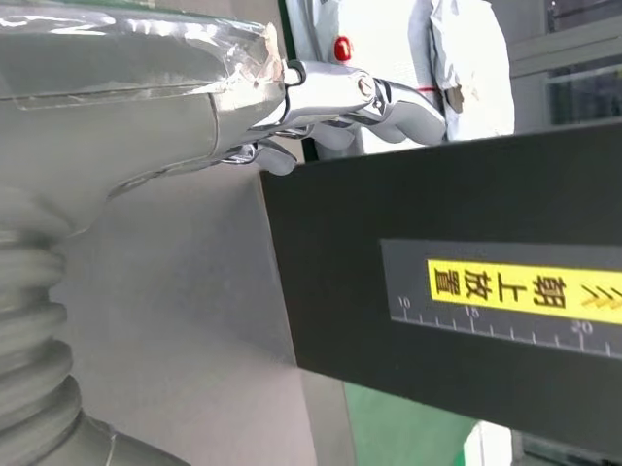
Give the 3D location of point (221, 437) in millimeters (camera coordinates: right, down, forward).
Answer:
(-55, 127, 264)

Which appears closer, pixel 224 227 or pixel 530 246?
pixel 530 246

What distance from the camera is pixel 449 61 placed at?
371 mm

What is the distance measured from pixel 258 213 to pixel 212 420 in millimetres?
133

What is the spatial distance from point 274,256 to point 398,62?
209 mm

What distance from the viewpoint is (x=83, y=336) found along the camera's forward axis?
203mm

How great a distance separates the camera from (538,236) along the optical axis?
0.568 ft

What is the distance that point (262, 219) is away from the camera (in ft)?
0.953

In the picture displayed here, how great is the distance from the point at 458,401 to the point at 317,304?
105 millimetres

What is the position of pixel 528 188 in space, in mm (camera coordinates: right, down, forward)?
(92, -19, 172)

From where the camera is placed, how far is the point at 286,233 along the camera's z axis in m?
0.284

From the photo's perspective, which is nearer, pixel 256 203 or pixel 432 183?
pixel 432 183

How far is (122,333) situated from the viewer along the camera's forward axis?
217mm

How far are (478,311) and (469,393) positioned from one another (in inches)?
1.93

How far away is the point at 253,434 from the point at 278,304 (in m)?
0.088

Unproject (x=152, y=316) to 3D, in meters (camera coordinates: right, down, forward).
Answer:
(-0.084, 0.045, 0.229)

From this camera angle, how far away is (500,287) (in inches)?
7.51

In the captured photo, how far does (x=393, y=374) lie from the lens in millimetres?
250

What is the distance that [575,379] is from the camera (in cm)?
17.7

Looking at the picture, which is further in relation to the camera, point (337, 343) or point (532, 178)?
point (337, 343)
